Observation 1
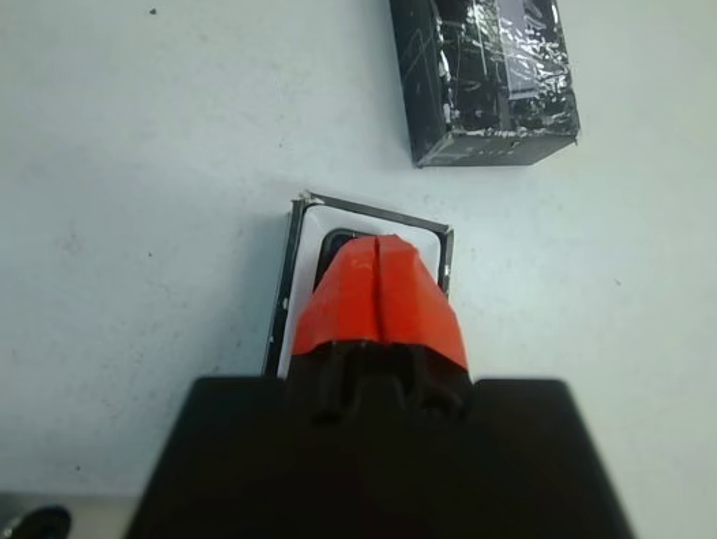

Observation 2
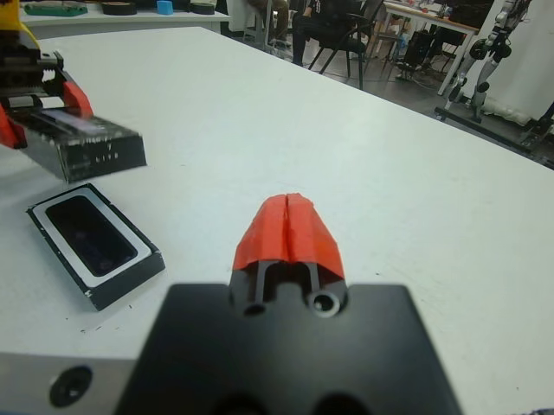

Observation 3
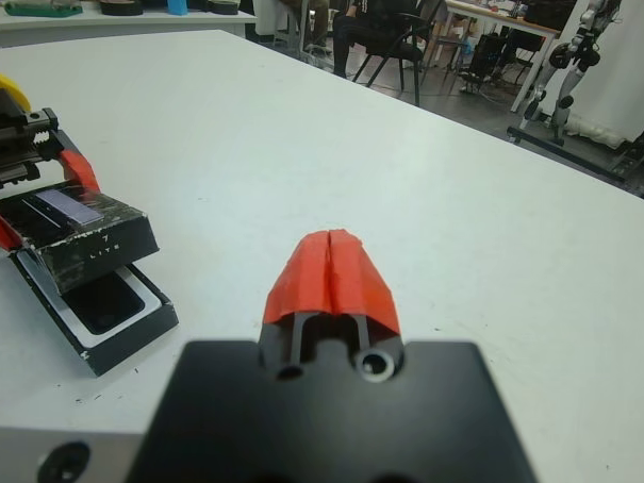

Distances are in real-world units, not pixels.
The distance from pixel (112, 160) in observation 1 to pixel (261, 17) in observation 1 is 3 inches.
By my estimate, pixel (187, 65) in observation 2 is 22 inches from the camera.
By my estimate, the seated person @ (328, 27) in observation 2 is 108 inches from the camera.
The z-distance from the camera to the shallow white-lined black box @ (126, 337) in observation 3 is 7 inches.
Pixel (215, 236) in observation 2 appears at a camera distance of 9 inches.
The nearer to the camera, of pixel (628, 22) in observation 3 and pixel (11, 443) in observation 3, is pixel (11, 443) in observation 3.
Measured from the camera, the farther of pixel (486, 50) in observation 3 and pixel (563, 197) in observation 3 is pixel (486, 50) in observation 3.
